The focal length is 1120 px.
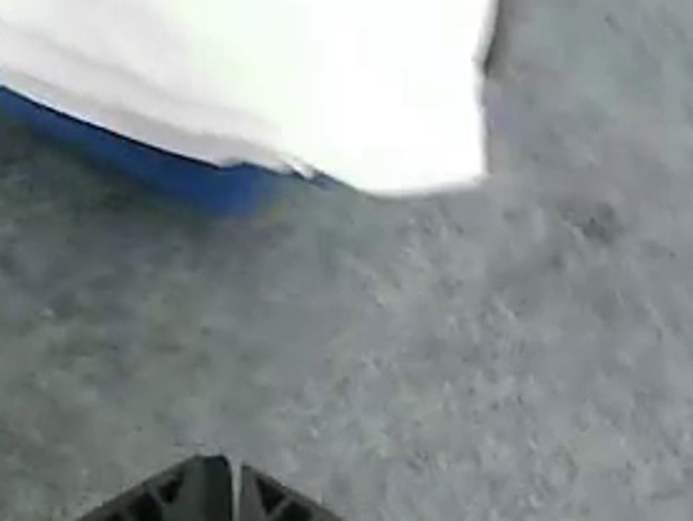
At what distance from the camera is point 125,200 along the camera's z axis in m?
0.263

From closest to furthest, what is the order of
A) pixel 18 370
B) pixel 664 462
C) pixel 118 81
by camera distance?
pixel 118 81
pixel 18 370
pixel 664 462

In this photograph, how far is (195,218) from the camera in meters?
0.268

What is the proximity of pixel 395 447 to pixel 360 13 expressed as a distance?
0.104 m

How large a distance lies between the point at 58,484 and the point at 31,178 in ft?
0.230

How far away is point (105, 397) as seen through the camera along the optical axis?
0.251 metres

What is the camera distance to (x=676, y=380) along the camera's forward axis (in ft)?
0.994

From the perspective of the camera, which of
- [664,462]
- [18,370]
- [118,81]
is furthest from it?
[664,462]

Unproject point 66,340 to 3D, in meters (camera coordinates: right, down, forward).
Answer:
(-0.063, 0.018, 0.251)

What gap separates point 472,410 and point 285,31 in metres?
0.109

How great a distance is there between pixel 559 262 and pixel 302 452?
0.087 m

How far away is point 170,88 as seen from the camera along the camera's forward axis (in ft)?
0.713

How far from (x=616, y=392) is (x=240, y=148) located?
130 mm

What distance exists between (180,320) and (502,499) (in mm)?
92

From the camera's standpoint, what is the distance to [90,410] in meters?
0.249

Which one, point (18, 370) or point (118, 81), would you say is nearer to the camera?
point (118, 81)

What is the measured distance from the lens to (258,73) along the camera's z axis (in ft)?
0.730

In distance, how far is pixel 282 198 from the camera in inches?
10.89

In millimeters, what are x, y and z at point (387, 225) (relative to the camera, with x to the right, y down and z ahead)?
(10, -9, 285)

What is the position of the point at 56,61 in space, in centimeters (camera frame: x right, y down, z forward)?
(-5.5, -3.8, 21.2)

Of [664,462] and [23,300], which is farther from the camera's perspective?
[664,462]

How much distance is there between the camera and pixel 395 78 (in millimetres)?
234
